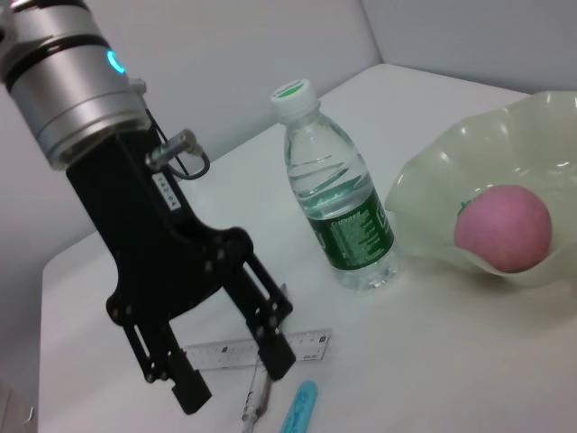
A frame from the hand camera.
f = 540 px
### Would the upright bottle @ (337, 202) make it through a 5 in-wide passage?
yes

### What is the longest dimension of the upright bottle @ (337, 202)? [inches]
7.0 in

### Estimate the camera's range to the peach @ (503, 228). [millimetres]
373 mm

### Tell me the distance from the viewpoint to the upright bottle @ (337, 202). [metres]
0.407 m

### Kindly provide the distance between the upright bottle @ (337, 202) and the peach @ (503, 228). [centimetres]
11.6 cm

